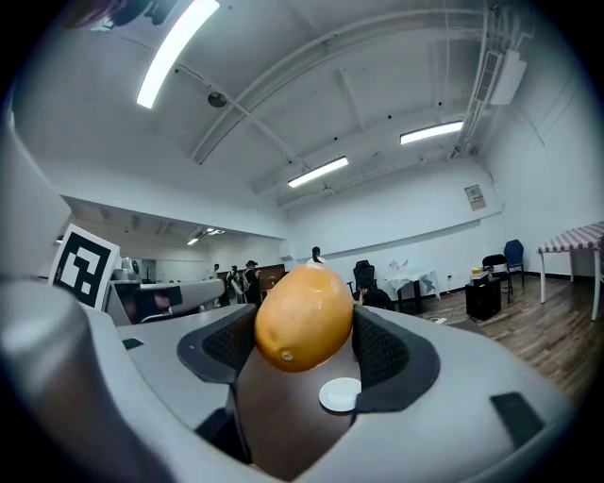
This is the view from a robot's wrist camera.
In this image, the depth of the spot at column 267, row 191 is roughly 3.95 metres.
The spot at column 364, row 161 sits 3.35 metres from the camera.
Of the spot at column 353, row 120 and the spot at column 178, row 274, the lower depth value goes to the spot at column 353, row 120.
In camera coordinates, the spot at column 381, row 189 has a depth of 3.56 metres.
